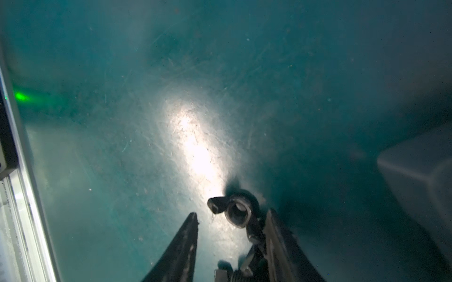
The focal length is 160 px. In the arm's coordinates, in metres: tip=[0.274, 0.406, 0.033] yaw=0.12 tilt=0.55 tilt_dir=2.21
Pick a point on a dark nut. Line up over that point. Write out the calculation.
Dark nut: at (238, 210)
Going straight down, the gripper lands at: (238, 217)
Gap right in the image ≈ -0.001 m
Gap up in the image ≈ 0.002 m
Image right, in the arm's axes = (cos(yaw), sin(yaw)) = (cos(0.12), sin(0.12)) = (0.993, 0.120)
Image up, in the arm's axes = (-sin(yaw), cos(yaw)) = (-0.120, 0.993)
Move = gap right × image right + gap up × image up = -0.001 × (0.993, 0.120) + 0.002 × (-0.120, 0.993) = (-0.001, 0.002) m
New position = tip + move = (0.274, 0.406) + (-0.001, 0.002) = (0.273, 0.408) m
Length of the move = √((-0.001)² + 0.002²) = 0.002 m
Lined up to begin with (within 0.02 m)? 0.002 < 0.02, so yes
